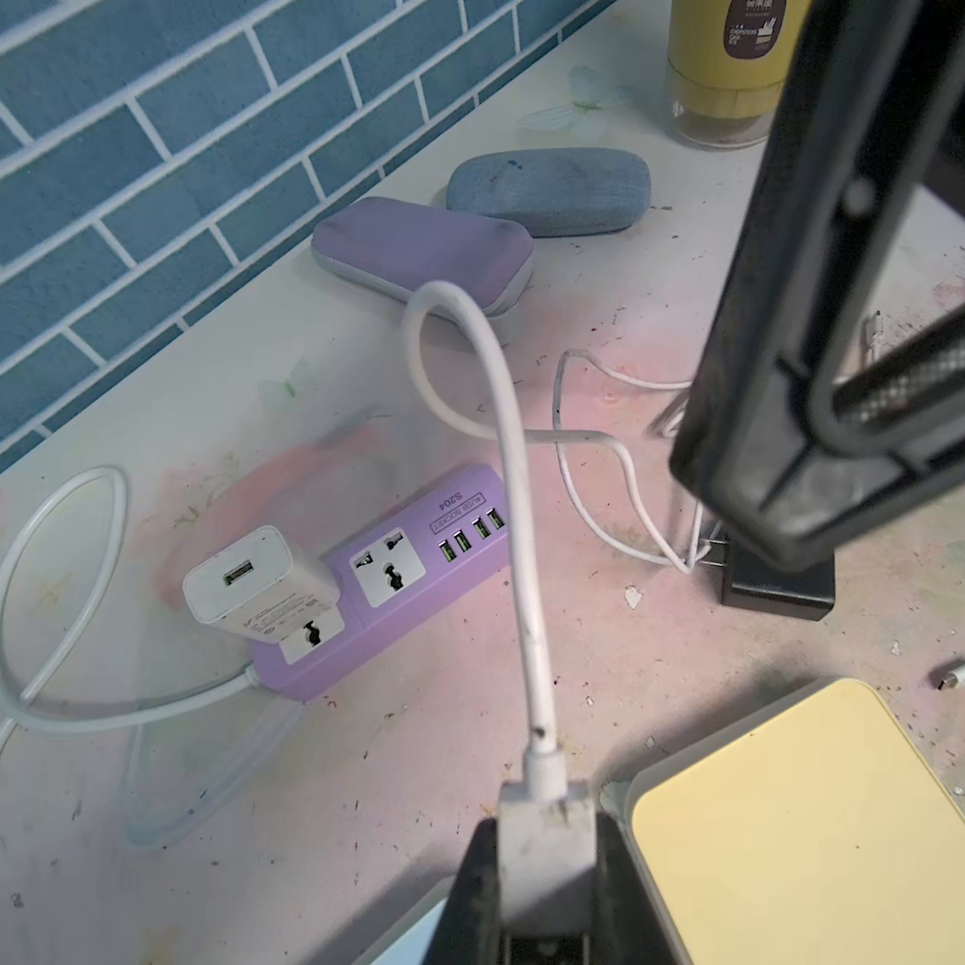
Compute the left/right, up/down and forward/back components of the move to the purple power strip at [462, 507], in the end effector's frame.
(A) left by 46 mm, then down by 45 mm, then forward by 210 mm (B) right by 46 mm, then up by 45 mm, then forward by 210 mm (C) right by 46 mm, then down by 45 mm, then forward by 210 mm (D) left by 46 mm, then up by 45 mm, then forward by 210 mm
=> (A) left by 46 mm, then down by 45 mm, then forward by 210 mm
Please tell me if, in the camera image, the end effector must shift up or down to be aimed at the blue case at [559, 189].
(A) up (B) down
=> (A) up
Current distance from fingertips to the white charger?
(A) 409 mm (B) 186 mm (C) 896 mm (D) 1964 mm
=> (B) 186 mm
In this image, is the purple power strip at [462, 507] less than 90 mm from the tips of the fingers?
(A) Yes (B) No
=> (B) No
